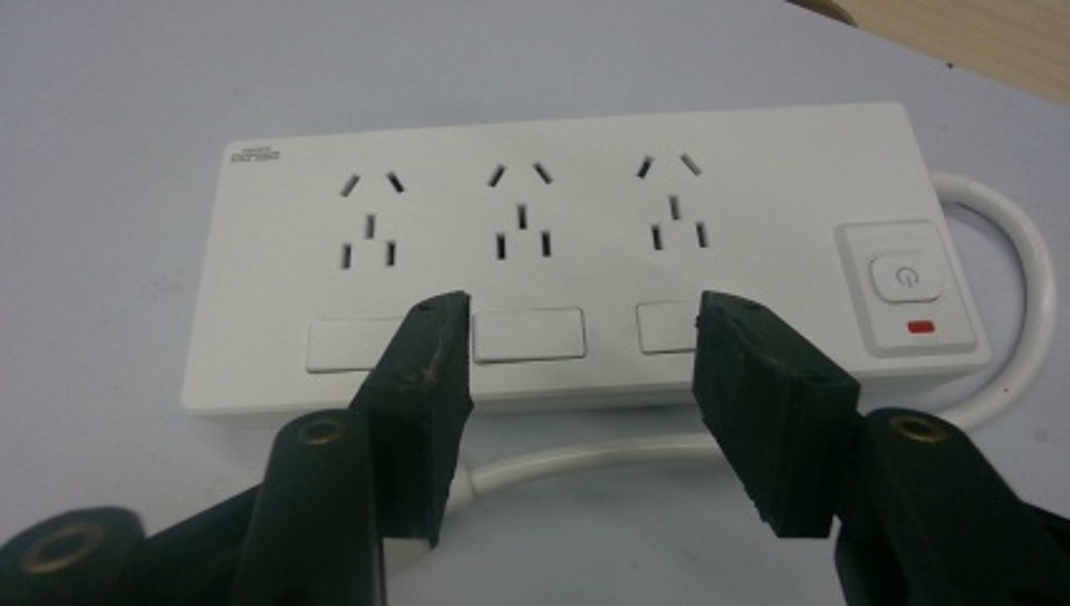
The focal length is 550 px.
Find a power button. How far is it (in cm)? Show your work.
Pixel: (904, 271)
Opposite edges: (874, 277), (940, 277)
Apparent size = 940 − 874 = 66 px
Real size ≈ 1.7 cm
Depth = focal length × real size ÷ apparent size = 550 × 1.7 ÷ 66 = 14.2 cm
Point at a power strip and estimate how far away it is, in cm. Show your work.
Pixel: (584, 220)
Opposite edges: (201, 285), (949, 242)
Apparent size = √((949 − 201)² + (285 − 242)²) = 749 px
Real size ≈ 21.0 cm
Depth = focal length × real size ÷ apparent size = 550 × 21.0 ÷ 749 = 15.4 cm
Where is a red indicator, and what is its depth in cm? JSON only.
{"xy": [919, 326], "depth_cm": 14.1}
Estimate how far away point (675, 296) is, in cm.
14.8
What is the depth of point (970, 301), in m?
0.14
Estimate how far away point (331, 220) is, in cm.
16.0
